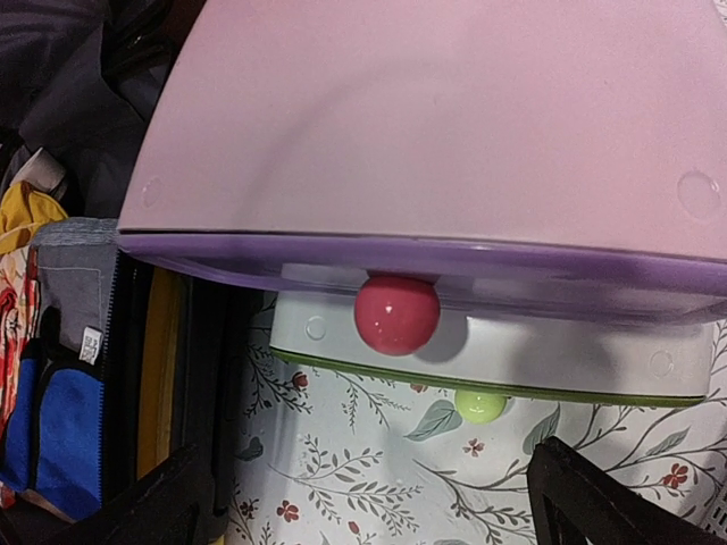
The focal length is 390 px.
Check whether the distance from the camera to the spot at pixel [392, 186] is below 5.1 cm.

no

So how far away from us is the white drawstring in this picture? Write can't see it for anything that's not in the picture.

can't see it

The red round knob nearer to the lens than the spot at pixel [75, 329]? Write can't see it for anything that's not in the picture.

yes

